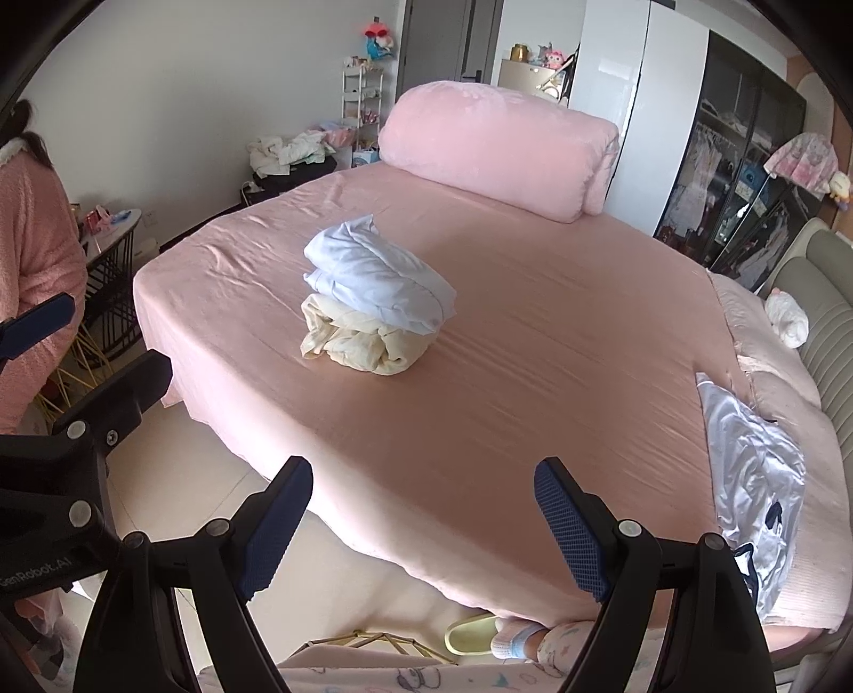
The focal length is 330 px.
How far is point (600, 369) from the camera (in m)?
0.457
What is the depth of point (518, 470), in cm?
33.7
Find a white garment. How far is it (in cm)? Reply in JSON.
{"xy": [362, 270], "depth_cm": 36.1}
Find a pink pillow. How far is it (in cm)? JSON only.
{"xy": [534, 155], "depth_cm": 77.8}
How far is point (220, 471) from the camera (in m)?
0.788
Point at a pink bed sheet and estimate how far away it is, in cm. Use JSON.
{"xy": [581, 333], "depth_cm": 51.1}
